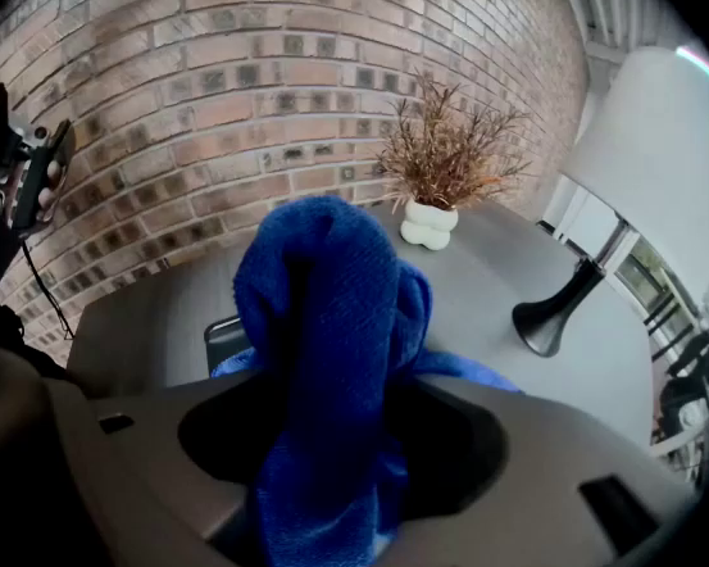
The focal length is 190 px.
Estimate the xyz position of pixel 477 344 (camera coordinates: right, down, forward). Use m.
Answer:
(0.161, 0.080, 0.229)

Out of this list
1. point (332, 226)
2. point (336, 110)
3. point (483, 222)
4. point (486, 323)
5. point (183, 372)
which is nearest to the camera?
point (332, 226)

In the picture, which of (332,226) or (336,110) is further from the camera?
(336,110)

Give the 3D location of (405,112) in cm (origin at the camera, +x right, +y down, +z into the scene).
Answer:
(15.4, -47.5, 42.4)

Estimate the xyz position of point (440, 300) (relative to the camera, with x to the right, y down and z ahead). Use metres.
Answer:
(0.127, 0.026, 0.276)

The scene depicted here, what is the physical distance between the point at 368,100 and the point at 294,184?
28.3 centimetres

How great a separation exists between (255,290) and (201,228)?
475 millimetres

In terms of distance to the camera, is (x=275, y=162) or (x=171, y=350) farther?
(x=275, y=162)

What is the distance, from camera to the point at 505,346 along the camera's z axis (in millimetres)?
226

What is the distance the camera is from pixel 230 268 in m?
0.290

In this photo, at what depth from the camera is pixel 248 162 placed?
1.111ft

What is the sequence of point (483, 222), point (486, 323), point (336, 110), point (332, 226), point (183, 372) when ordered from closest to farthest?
1. point (332, 226)
2. point (183, 372)
3. point (486, 323)
4. point (336, 110)
5. point (483, 222)

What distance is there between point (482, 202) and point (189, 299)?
834mm

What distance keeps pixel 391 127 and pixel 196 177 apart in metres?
0.507

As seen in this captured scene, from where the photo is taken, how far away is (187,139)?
0.783 ft

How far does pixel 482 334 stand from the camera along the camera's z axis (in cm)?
24.0

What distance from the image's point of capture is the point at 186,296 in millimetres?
242

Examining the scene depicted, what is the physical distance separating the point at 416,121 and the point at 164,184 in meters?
0.672

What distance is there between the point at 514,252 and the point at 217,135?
0.692 m

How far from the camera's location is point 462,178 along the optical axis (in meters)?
0.235

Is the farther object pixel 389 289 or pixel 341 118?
pixel 341 118

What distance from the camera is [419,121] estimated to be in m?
0.462

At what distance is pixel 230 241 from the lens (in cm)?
43.4
